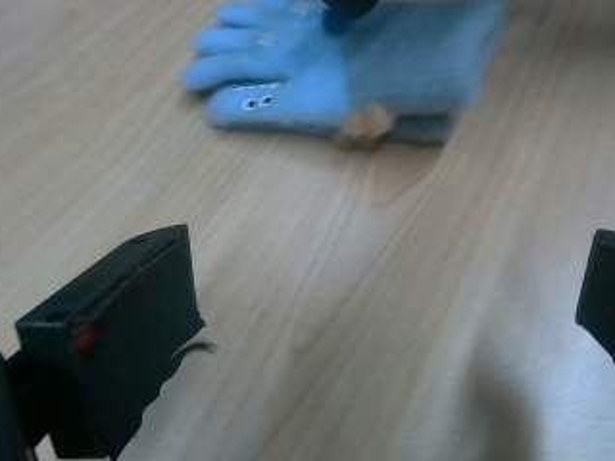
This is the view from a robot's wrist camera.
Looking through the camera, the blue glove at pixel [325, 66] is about 17 cm away.
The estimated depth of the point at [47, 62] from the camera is 23 cm.
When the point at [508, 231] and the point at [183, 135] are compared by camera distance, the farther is the point at [183, 135].
